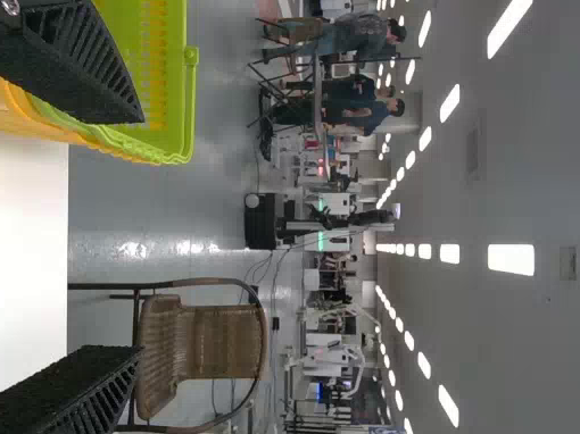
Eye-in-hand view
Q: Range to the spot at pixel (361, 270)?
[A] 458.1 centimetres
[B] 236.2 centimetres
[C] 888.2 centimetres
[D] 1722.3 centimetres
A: C
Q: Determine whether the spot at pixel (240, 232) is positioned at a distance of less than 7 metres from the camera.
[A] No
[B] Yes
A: B
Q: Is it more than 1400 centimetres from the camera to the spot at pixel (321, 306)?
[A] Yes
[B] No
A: B
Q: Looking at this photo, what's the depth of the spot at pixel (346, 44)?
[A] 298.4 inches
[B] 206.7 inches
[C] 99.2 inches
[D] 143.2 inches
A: B
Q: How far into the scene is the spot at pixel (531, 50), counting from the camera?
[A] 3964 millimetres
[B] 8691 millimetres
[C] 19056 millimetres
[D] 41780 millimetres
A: A
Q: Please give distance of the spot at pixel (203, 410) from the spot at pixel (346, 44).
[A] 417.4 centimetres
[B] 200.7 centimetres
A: A
